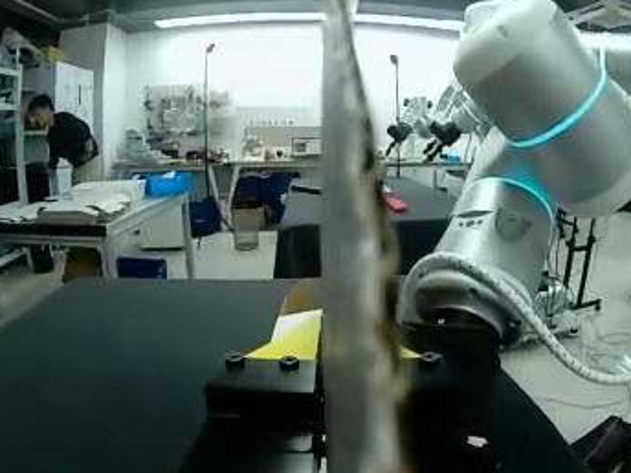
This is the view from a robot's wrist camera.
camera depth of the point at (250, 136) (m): 4.48
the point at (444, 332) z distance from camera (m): 0.26
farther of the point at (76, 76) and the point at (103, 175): point at (103, 175)
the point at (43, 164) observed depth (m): 2.96
